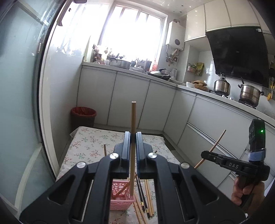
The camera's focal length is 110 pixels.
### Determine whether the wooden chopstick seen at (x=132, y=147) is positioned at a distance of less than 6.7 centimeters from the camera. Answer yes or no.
no

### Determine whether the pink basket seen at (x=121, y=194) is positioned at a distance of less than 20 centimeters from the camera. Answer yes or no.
no

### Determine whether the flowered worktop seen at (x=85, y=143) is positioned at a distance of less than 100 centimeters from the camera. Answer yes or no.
yes

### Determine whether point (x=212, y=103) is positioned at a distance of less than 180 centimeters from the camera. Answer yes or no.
yes

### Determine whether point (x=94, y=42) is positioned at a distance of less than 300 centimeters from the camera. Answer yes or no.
yes

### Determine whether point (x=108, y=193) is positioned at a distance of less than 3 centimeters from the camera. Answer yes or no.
no

